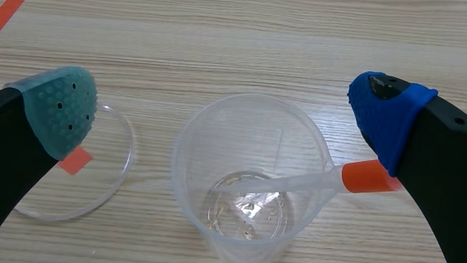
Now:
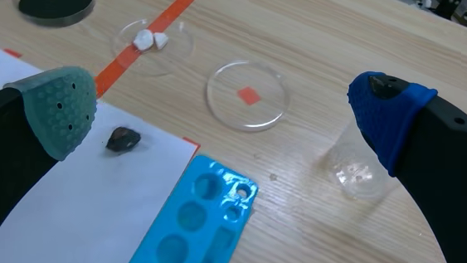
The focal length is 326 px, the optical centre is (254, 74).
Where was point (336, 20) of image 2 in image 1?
[196, 2]
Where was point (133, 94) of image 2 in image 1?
out of view
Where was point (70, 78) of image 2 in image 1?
on the gripper
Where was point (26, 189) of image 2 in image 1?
on the gripper
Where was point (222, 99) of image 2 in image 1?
hidden
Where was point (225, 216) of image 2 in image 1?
out of view
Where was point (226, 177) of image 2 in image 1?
out of view
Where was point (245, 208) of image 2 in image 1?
out of view
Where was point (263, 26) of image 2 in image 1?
[93, 46]
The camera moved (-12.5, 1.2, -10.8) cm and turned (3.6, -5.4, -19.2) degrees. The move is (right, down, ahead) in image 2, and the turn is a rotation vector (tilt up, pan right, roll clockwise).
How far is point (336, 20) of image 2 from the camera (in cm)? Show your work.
Same point in image 1: (196, 2)
Lens distortion: small
Corrected for the turn = (196, 2) rotated by (-3.6, 5.4, 19.2) degrees = (250, 14)
Shift in x = 250 - 336 = -86 px
Pixels from centre = 250 - 254 = -4 px
Depth = (focal length * move right - pixels from centre * move ahead) / shift = (326 * (-12.5) - (-4) * (-10.8)) / (-86) = (-4075 - 43.2) / (-86) = -4118.2 / (-86) = 47.9 cm
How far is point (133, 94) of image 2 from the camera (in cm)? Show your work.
Same point in image 1: out of view, so can't triangulate
Depth by eye ~ 34.1 cm
